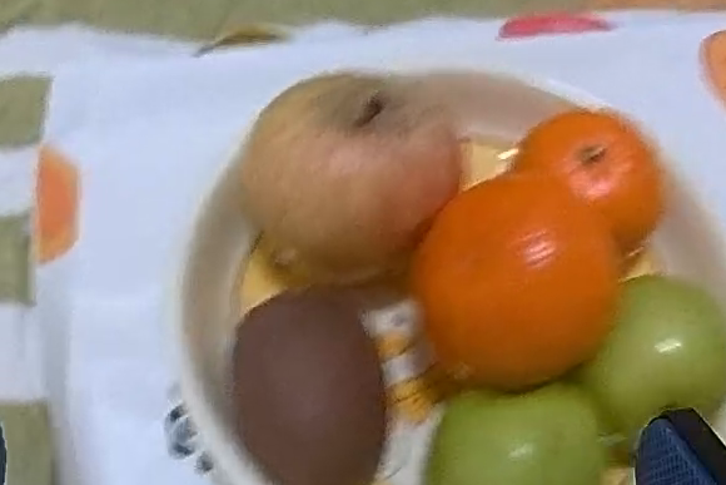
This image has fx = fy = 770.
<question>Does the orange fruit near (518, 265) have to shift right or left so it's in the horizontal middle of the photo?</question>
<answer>Left.</answer>
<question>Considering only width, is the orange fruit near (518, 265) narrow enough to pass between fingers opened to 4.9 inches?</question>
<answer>Yes.</answer>
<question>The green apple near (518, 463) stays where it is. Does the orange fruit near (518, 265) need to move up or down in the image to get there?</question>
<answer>Down.</answer>
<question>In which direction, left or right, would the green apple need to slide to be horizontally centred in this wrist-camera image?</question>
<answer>Left.</answer>
